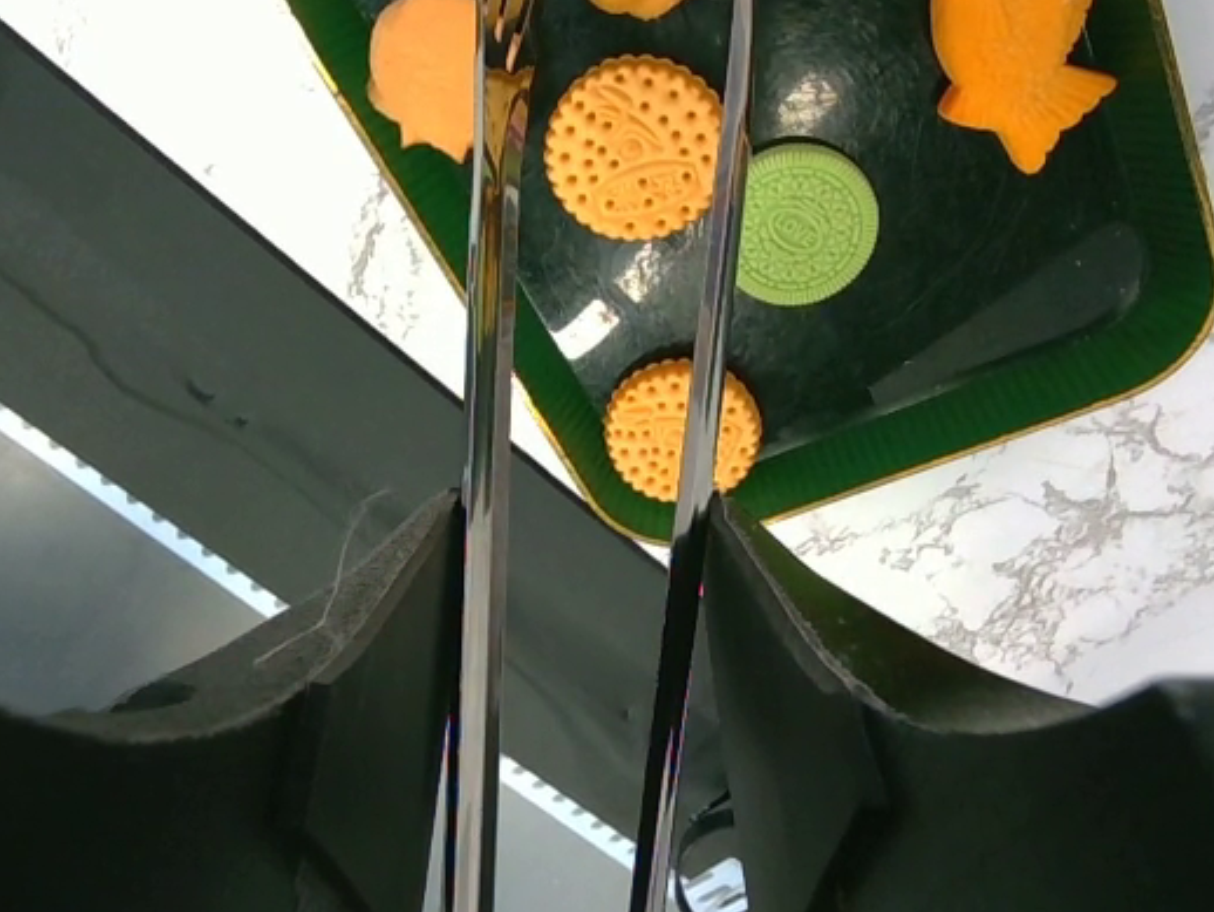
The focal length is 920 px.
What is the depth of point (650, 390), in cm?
27.3
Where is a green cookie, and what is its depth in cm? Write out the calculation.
Position in the image: (812, 219)
Edges: (801, 302), (819, 146)
Apparent size = √((819 − 801)² + (302 − 146)²) = 157 px
True size ≈ 4.3 cm
Distance = focal length × true size ÷ apparent size = 920 × 4.3 ÷ 157 = 25.2 cm
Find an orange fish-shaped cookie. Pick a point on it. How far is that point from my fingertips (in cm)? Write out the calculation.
Where the fingertips would meet: at (579, 519), depth ≈ 14.9 cm
Orange fish-shaped cookie: at (1008, 3), depth ≈ 20.6 cm
Forward = object depth − fingertip depth = 20.6 − 14.9 = 5.7 cm
Right of the fingertips ≈ 9.7 cm
Down from the fingertips ≈ -10.9 cm
Total distance = √(forward² + right² + down²) = √(5.7² + 9.7² + (-10.9)²) = 15.7 cm
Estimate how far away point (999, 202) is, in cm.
24.6
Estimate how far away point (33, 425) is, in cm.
31.7
